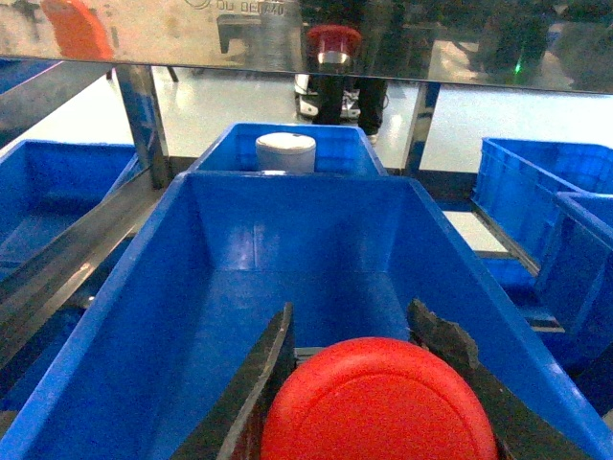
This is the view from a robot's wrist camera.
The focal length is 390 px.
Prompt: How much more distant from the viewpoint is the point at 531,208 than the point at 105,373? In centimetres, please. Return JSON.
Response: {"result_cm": 47.2}

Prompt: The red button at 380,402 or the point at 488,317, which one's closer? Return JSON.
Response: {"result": "red button at 380,402"}

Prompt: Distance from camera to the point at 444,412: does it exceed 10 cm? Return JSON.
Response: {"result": false}

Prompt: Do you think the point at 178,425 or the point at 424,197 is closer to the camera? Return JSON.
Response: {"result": "point at 178,425"}

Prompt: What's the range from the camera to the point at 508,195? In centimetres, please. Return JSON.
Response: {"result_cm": 86.3}

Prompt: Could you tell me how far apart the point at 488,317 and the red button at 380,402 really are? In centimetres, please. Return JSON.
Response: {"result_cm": 31.6}

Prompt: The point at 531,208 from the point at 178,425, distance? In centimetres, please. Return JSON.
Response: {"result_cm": 72.9}

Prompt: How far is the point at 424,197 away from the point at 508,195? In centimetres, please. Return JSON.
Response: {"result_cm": 43.9}

